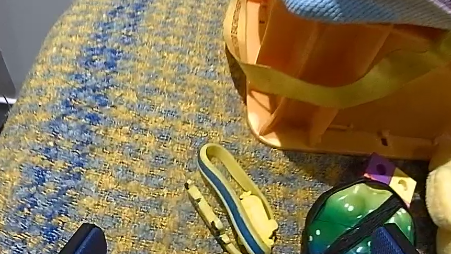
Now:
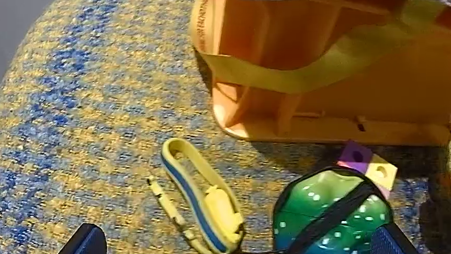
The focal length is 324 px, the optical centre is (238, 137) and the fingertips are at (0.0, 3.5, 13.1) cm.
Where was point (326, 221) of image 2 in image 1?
[360, 231]
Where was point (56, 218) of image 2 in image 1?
[88, 217]
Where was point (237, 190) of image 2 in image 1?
[269, 197]
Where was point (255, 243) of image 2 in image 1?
[285, 249]
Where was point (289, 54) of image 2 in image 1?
[330, 71]
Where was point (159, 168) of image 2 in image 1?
[194, 172]
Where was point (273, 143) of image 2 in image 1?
[304, 153]
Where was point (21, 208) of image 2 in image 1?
[51, 206]
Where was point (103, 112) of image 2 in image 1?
[138, 113]
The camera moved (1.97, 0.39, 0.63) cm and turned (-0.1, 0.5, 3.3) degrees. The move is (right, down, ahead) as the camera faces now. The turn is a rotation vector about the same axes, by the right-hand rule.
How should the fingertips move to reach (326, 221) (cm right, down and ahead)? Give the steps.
Same point in image 1: (360, 231)
Lens distortion: too large to triangulate
Depth ≈ 13.3 cm
Right of the camera ≈ 3.8 cm
Down from the camera ≈ 3.6 cm
Offset = (right, down, depth) − fingertips = (3.8, 3.6, 13.3) − (0.0, 3.5, 13.1) = (3.8, 0.1, 0.2) cm
Would the fingertips close on that exact spot? maybe
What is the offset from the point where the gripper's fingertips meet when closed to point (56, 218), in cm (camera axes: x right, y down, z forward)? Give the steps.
Same point in image 1: (88, 217)
Lens distortion: too large to triangulate
Depth ≈ 15.5 cm
Right of the camera ≈ -10.1 cm
Down from the camera ≈ 4.4 cm
Offset = (right, down, depth) − fingertips = (-10.1, 4.4, 15.5) − (0.0, 3.5, 13.1) = (-10.1, 0.9, 2.4) cm
Would the fingertips close on that exact spot? no
